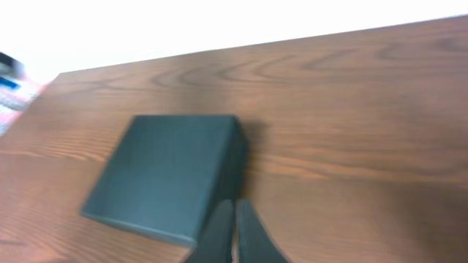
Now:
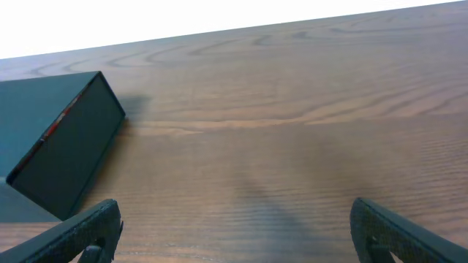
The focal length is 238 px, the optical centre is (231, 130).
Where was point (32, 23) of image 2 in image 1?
[149, 31]
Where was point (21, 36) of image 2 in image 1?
[140, 43]
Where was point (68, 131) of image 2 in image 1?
[219, 183]
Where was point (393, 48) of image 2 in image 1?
out of view
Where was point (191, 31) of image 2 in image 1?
[298, 34]
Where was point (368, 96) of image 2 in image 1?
out of view
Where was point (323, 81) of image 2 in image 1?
out of view
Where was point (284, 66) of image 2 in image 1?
[422, 95]
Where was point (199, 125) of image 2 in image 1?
[326, 168]
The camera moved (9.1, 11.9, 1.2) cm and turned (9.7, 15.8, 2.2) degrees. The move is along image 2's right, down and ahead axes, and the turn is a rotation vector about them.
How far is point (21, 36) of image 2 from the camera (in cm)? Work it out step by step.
Same point in image 1: (140, 43)
Lens distortion: small
Corrected for the turn = (140, 43) rotated by (-9.7, -15.8, -2.2) degrees = (58, 82)
Parallax in y = 82 − 36 = 46 px
Pixels from centre = 82 − 130 = -48 px
Depth = (focal length × move down − pixels from centre × move ahead) ÷ parallax = (238 × 11.9 − (-48) × 1.2) ÷ 46 = (2832.2 − (-57.6)) ÷ 46 = 2889.8 ÷ 46 = 62.8 cm
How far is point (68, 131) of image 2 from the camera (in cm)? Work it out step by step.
Same point in image 1: (219, 183)
Lens distortion: small
Corrected for the turn = (219, 183) rotated by (-9.7, -15.8, -2.2) degrees = (151, 234)
Parallax in y = 234 − 131 = 103 px
Pixels from centre = 234 − 130 = 104 px
Depth = (focal length × move down − pixels from centre × move ahead) ÷ parallax = (238 × 11.9 − 104 × 1.2) ÷ 103 = (2832.2 − 124.8) ÷ 103 = 2707.4 ÷ 103 = 26.3 cm
